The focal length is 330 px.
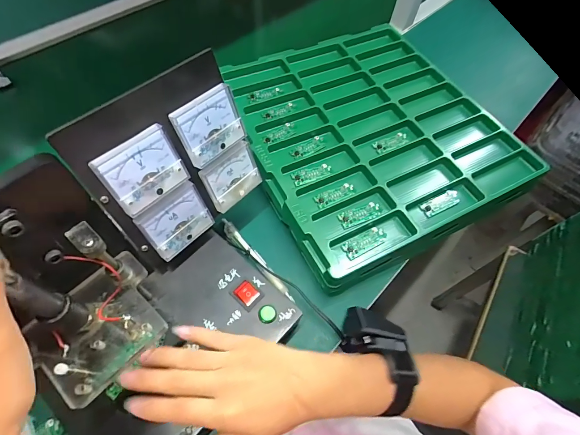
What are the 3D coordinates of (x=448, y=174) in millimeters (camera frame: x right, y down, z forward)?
(232, -63, 477)

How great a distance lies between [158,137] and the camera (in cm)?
28.3

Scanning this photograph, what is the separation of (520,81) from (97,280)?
2.921ft

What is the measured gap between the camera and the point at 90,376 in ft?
0.802

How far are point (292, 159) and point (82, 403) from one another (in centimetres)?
35.0

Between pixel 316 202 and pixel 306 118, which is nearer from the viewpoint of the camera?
pixel 316 202

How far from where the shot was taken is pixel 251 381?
0.255 m

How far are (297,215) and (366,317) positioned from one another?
0.144m

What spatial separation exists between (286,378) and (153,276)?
7.26 inches

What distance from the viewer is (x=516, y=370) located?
0.627 metres

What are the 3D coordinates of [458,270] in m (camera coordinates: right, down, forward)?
(0.605, 0.191, 1.170)

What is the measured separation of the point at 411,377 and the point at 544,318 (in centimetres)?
45.0

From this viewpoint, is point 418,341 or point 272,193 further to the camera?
point 418,341

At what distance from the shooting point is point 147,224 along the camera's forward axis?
30.5 centimetres

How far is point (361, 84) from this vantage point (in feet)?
1.818

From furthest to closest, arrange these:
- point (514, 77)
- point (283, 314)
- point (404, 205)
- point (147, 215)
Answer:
1. point (514, 77)
2. point (404, 205)
3. point (283, 314)
4. point (147, 215)

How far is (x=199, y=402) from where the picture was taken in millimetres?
248

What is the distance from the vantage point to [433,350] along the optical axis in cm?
112.0

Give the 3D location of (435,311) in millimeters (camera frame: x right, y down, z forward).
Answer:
(502, 326, 1123)

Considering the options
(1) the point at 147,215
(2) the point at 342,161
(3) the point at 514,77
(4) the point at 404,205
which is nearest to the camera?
(1) the point at 147,215

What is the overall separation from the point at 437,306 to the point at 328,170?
910 millimetres

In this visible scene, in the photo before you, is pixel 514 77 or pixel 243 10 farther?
pixel 243 10

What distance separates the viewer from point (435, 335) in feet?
3.676
